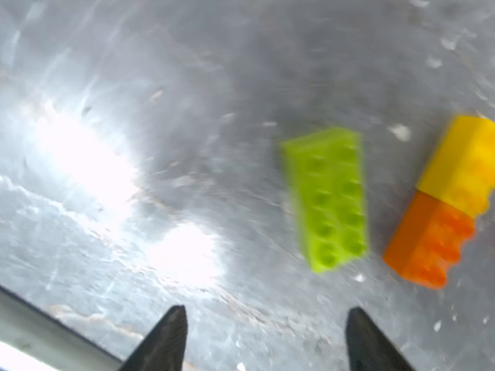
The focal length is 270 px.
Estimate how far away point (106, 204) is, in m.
0.12
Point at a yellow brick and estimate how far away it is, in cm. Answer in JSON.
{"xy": [476, 150], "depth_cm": 14.8}
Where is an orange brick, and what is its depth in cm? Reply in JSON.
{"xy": [433, 230], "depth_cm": 15.7}
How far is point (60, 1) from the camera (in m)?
0.10
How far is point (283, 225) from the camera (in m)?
0.15
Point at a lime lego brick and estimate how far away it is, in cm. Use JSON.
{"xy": [322, 155], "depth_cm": 11.8}
